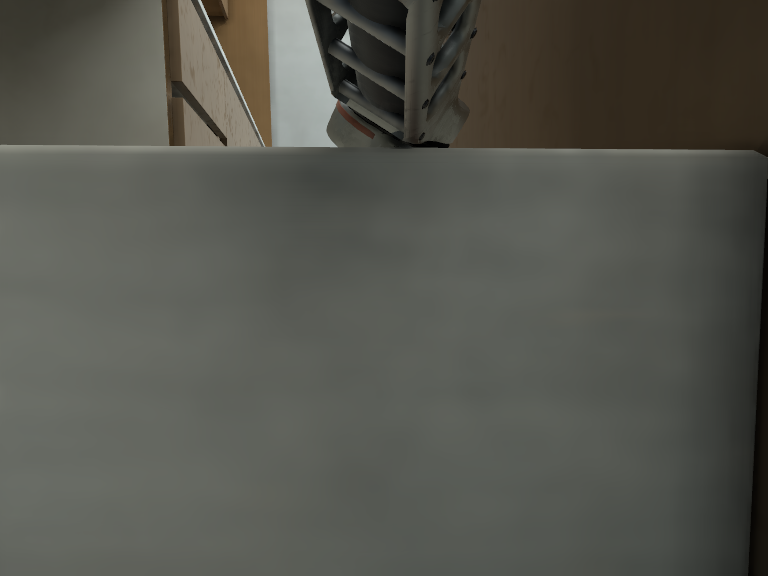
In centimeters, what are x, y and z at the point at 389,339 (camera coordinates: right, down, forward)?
(0.2, 2.0, 20.4)

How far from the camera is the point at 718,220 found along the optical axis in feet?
0.719

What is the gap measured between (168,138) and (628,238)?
2.651 ft

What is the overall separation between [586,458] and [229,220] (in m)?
0.169

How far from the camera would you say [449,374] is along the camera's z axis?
0.209 metres

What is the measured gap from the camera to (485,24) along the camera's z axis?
55.4 centimetres

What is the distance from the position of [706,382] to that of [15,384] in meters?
0.265

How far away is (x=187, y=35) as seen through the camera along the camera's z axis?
3.016 ft

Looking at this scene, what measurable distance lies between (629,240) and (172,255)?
0.174 meters

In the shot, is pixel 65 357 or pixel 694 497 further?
pixel 694 497

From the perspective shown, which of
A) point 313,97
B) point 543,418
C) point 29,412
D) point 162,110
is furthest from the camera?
point 313,97

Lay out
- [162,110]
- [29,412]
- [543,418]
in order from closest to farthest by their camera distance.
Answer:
[29,412] < [543,418] < [162,110]

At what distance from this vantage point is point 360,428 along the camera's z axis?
0.674ft

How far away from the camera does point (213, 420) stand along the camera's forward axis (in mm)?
197

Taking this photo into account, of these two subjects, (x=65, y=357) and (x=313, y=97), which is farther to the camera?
(x=313, y=97)

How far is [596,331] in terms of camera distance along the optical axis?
21.6 cm

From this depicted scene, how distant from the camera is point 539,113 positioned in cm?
43.4

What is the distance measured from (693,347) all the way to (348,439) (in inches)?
5.77

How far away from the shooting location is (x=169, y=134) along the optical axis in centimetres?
85.7

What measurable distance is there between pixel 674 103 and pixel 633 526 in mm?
206

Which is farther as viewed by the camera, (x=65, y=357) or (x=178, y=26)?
(x=178, y=26)

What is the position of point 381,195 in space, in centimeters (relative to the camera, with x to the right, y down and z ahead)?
(-0.1, -3.4, 19.9)

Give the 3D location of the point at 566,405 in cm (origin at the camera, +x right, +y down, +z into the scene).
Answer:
(7.4, 4.7, 21.7)
